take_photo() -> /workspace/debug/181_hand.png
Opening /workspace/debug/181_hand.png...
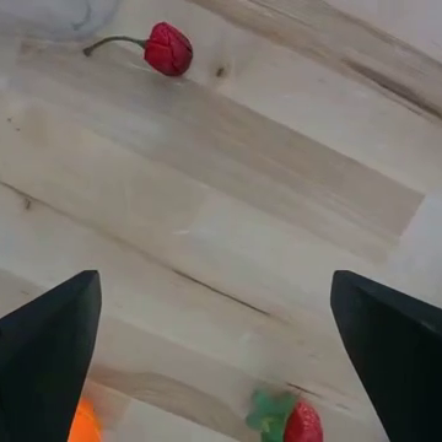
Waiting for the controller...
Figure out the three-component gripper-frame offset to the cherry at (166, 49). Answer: Left: 0.8 in; up: 2.5 in; forward: 3.9 in.
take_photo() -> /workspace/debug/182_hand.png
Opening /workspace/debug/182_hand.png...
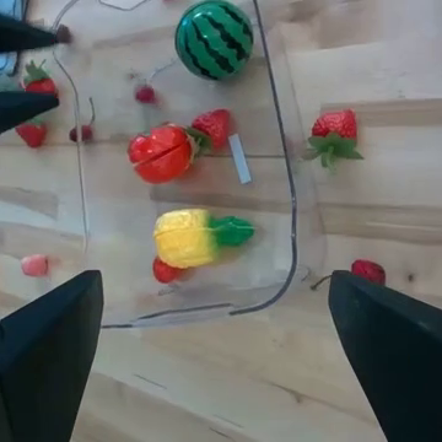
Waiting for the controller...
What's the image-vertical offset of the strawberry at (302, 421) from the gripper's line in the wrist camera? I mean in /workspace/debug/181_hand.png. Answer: Down: 4.7 in.
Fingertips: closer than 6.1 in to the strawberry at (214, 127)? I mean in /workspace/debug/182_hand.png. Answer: No.
